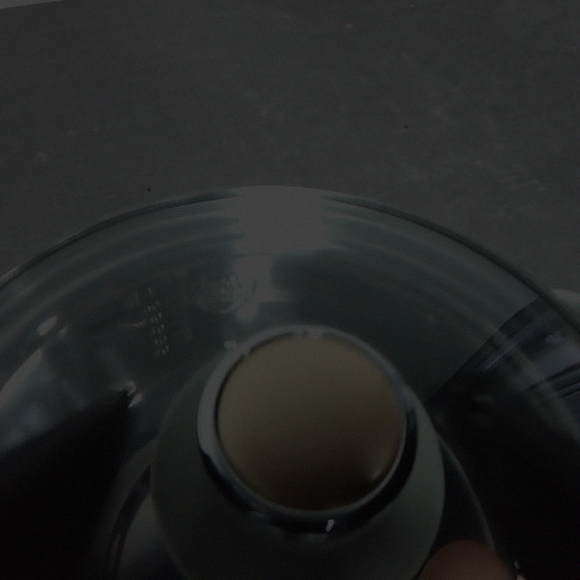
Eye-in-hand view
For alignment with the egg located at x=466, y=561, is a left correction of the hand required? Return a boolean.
false

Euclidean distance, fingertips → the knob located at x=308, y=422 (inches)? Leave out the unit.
0.6

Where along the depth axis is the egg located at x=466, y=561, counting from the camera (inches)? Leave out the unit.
8.0

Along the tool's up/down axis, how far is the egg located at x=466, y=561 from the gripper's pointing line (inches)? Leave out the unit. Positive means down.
3.7

